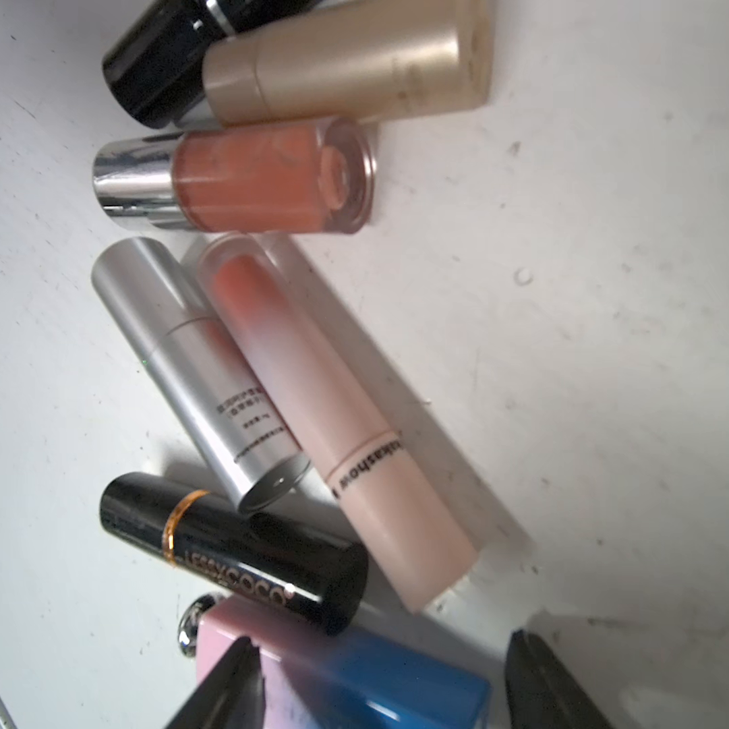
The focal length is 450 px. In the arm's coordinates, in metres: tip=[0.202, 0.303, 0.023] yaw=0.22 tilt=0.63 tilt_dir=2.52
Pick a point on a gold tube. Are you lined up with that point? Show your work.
Gold tube: at (369, 60)
Where the gripper would land if it went straight down: (390, 651)
Offset right in the picture ≈ 0.000 m
Offset up in the picture ≈ 0.113 m
Picture right, in the arm's axes = (cos(yaw), sin(yaw)) = (cos(0.22), sin(0.22)) = (0.976, 0.218)
Picture up, in the arm's axes = (-sin(yaw), cos(yaw)) = (-0.218, 0.976)
Move = offset right × picture right + offset up × picture up = 0.000 × (0.976, 0.218) + 0.113 × (-0.218, 0.976) = (-0.025, 0.110) m
New position = tip + move = (0.202, 0.303) + (-0.025, 0.110) = (0.177, 0.413) m
Distance to move = √((-0.025)² + 0.110²) = 0.113 m
Lined up (within 0.02 m)? 0.113 ≥ 0.02, so no
